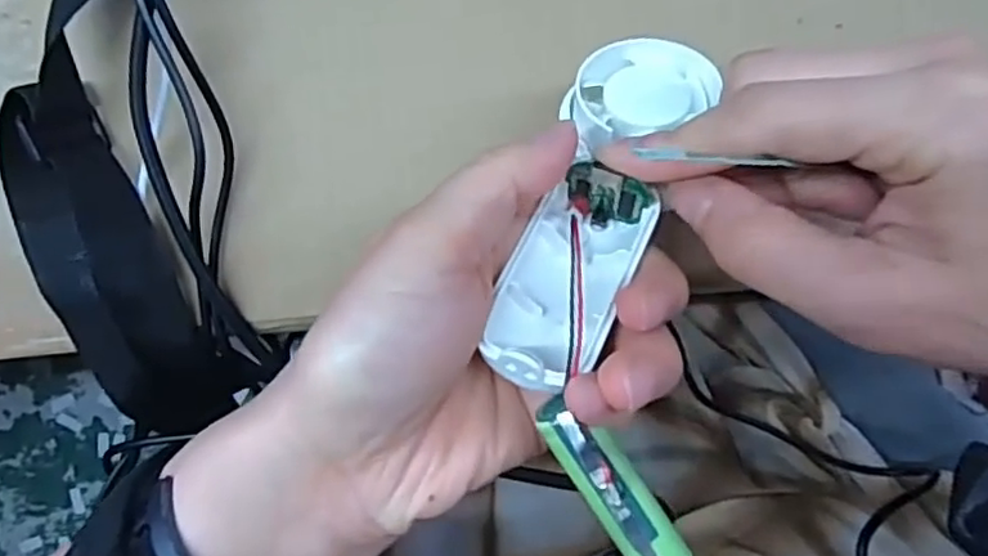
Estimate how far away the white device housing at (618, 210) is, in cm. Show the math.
Endpoints: (669, 42), (511, 383)
Physical span ≈ 10.2 cm
Apparent span = √((669 − 511)² + (383 − 42)²) = 376 px
Focal length ≈ 770 px
Distance = focal length × physical span / apparent span = 770 × 10.2 / 376 = 20.9 cm
